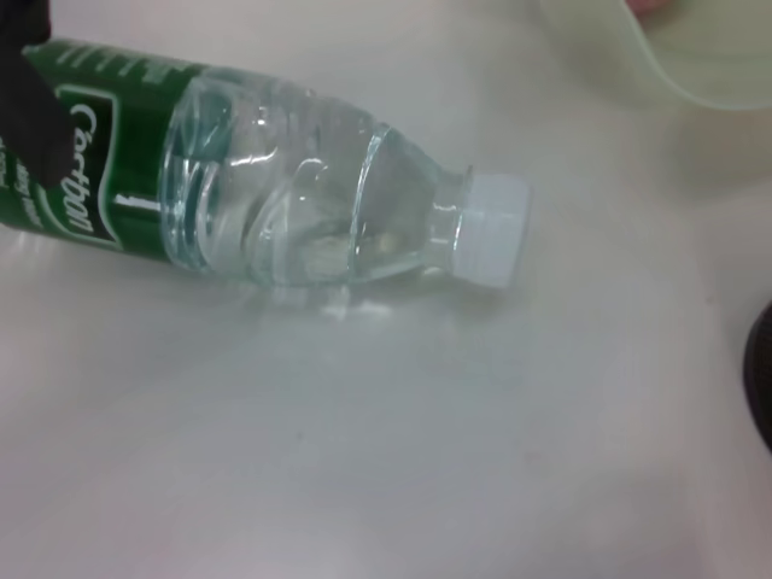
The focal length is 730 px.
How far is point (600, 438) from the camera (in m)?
0.22
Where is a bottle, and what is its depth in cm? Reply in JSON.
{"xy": [223, 171], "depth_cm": 19.8}
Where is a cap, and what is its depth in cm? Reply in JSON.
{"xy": [495, 211], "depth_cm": 20.1}
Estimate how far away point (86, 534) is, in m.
0.21
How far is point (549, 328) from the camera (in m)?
0.23
